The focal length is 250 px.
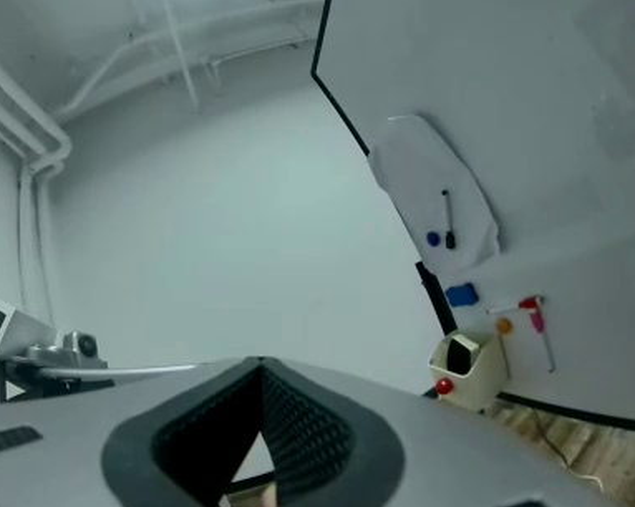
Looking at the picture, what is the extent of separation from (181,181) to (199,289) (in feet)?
2.825

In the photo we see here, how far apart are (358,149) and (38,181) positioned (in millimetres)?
2718

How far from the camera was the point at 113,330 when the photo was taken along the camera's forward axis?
4.432 feet

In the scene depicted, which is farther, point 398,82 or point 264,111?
point 264,111

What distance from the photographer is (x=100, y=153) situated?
156.5 cm

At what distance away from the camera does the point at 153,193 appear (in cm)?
162.2

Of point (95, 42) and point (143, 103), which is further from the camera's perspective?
point (143, 103)

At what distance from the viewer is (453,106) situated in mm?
337

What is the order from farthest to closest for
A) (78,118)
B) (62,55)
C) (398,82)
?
1. (78,118)
2. (62,55)
3. (398,82)

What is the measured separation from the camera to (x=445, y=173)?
0.411 m

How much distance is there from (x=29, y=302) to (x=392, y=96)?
199.4 centimetres

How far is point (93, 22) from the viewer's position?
0.960 m

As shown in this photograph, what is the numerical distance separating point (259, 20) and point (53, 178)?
245.5 cm

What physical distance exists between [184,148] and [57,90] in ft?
4.650

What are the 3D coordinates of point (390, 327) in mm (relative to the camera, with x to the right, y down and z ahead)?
(533, 528, 1819)

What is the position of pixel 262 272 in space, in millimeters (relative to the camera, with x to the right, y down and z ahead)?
(-371, 135, 1697)

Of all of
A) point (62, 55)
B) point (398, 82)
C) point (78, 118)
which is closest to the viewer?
point (398, 82)

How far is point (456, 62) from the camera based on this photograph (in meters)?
0.290

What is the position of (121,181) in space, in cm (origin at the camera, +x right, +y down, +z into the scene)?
(-155.6, -57.9, 157.3)

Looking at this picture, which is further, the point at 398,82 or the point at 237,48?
the point at 237,48

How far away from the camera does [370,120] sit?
0.521m

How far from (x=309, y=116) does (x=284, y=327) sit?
177.5 centimetres

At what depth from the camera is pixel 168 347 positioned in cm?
144.2
